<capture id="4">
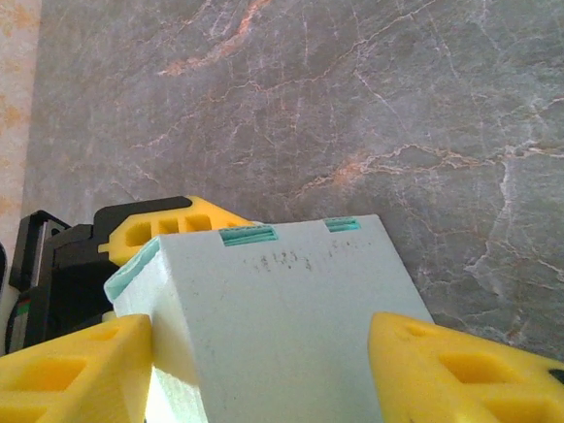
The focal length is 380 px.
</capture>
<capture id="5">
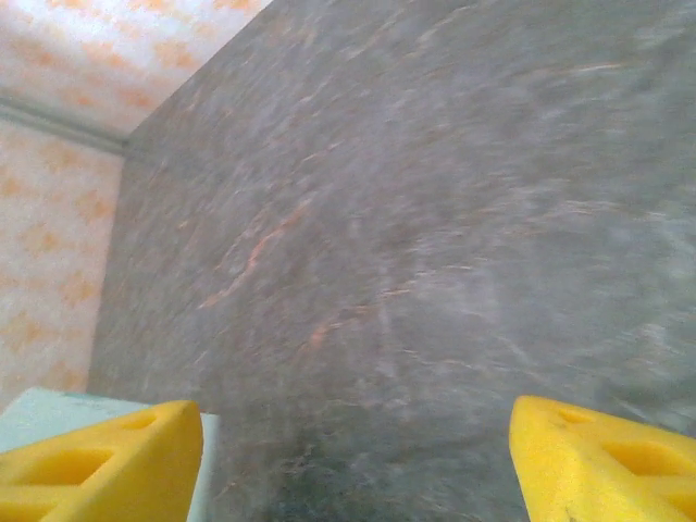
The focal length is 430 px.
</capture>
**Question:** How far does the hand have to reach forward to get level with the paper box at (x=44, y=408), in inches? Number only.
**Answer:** 3.5

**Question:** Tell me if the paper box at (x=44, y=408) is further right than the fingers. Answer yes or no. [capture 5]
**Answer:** no

